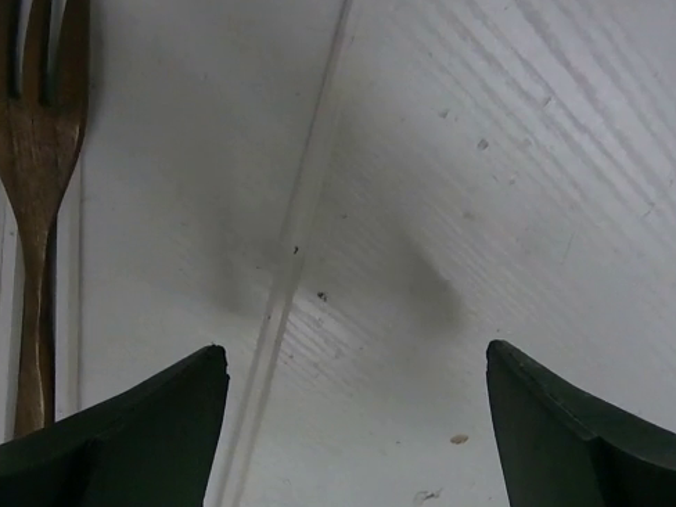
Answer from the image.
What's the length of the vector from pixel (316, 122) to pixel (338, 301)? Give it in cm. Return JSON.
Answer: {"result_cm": 5.2}
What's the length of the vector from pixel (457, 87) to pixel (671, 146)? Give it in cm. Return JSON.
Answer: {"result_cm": 6.1}
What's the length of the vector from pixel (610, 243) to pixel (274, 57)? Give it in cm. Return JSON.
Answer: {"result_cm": 10.6}
